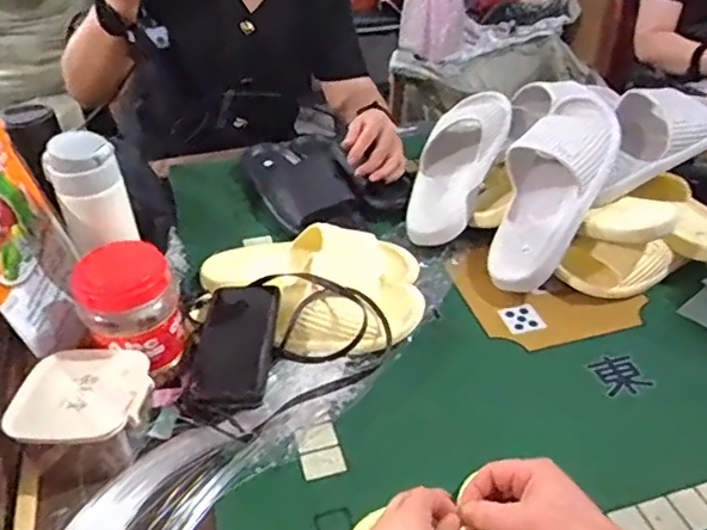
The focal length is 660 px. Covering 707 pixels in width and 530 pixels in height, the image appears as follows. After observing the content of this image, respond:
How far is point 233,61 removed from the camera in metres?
1.213

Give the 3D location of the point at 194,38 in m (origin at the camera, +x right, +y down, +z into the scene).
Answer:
(-0.281, -0.400, 1.189)

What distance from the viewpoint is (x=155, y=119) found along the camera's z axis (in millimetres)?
1250

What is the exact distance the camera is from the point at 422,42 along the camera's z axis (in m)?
2.590

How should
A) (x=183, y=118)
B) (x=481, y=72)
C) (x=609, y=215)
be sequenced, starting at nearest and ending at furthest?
(x=609, y=215) → (x=183, y=118) → (x=481, y=72)

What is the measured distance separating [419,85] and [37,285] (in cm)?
92.6

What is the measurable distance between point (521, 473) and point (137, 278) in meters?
0.397

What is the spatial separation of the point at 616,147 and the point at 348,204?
0.360m

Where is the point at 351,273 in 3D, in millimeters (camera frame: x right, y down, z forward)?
(-2, 11, 795)

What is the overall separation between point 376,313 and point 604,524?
1.056 feet

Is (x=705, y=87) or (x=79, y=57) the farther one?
(x=705, y=87)

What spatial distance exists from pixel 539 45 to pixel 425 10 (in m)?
1.129

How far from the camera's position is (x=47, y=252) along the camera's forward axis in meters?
0.723

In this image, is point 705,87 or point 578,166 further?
point 705,87

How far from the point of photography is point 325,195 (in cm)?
93.0

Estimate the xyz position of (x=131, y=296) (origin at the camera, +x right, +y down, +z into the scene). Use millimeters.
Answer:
(-213, 30, 651)

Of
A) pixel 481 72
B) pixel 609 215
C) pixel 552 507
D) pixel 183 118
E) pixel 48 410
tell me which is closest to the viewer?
pixel 552 507

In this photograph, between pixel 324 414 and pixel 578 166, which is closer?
pixel 324 414

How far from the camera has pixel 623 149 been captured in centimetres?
84.6

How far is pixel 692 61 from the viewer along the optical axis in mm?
1507

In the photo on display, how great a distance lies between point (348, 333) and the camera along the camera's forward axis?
708mm

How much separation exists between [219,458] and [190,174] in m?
0.559

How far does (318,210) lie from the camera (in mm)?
915
